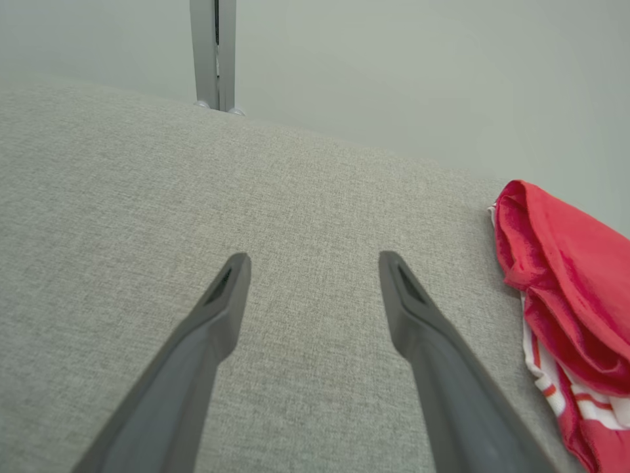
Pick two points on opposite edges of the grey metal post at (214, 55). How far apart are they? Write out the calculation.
Physical size ≈ 7.9 cm
Edges: (193, 56), (235, 55)
Apparent size = sqrt((235 - 193)^2 + (56 - 55)^2) = 42 px
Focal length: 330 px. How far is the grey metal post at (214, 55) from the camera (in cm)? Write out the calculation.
Depth = focal length * physical size / apparent size = 330 * 7.9 / 42 = 62.1 cm
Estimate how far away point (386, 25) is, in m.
0.498
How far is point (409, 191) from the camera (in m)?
0.277
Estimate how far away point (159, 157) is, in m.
0.242
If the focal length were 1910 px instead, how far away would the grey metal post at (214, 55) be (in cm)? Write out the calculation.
Depth = focal length * physical size / apparent size = 1910 * 7.9 / 42 = 359.3 cm
